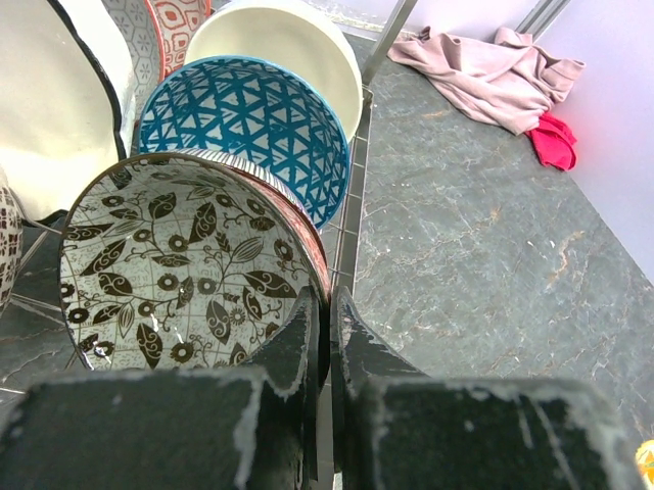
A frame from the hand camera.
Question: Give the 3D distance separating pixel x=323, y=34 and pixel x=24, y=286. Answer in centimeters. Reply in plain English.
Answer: The straight-line distance between pixel x=323, y=34 and pixel x=24, y=286 is 22.3 cm.

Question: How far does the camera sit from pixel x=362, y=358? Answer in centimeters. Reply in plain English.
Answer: Pixel x=362, y=358 is at a depth of 8.3 cm.

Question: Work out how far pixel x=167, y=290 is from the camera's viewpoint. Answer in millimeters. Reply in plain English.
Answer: Looking through the camera, pixel x=167, y=290 is about 184 mm away.

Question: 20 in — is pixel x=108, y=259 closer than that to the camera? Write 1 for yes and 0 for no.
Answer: 1

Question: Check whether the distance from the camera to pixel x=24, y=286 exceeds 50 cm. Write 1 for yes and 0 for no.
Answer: 0

